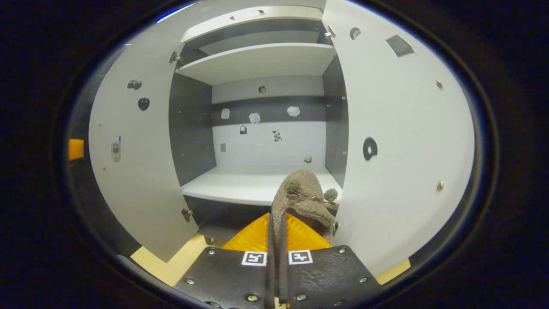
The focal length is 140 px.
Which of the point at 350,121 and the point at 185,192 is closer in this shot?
the point at 350,121

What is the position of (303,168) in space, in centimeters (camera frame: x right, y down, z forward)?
(12.3, 5.1, 57.3)

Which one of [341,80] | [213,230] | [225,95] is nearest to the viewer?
[341,80]

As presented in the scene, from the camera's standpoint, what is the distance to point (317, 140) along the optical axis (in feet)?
1.762

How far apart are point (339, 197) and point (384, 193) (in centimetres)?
17.6

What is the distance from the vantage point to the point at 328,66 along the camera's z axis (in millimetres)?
350

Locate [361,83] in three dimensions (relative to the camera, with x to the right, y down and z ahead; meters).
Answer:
(0.151, -0.147, 0.173)

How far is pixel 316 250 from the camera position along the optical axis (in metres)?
0.068

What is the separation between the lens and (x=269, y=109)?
523 millimetres

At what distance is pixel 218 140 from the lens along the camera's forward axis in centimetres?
58.0

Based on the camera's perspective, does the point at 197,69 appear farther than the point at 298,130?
No

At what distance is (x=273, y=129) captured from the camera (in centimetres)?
54.4

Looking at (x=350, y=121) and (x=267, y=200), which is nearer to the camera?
(x=350, y=121)

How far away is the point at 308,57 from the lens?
0.303 m

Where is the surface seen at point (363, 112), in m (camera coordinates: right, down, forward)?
(0.154, -0.089, 0.192)

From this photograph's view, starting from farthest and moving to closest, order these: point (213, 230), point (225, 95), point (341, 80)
point (225, 95), point (213, 230), point (341, 80)

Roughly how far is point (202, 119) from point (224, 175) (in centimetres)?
27.6

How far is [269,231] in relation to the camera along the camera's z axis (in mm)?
105

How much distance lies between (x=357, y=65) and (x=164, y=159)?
0.511m

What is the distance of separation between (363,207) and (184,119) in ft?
1.825

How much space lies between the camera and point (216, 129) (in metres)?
0.565

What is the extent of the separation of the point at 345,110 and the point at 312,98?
0.785ft

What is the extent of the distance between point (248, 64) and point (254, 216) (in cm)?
62.7
